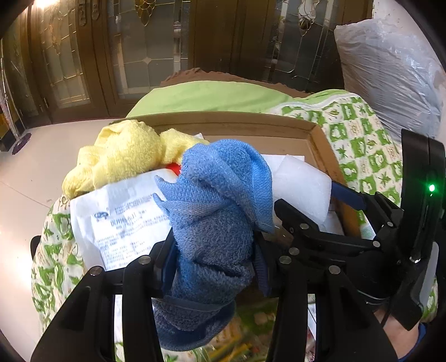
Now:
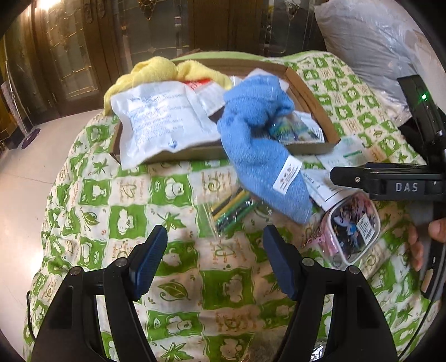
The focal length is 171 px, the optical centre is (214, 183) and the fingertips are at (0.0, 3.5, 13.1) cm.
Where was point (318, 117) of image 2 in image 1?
[341, 204]
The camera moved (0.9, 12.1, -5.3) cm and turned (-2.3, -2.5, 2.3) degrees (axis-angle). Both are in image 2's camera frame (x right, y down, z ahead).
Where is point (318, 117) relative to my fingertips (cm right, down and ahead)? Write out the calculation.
Same point in image 1: (341, 204)
Lens distortion: too large to triangulate
Depth ~ 20.6 cm
Right of the camera ~ 15.5 cm
Down from the camera ~ -9.7 cm
From the fingertips = (right, down, depth) - fingertips = (15.5, -9.7, 20.6) - (0.0, 3.5, 13.1) = (15.5, -13.2, 7.5) cm
Would closing now pinch that exact spot? no
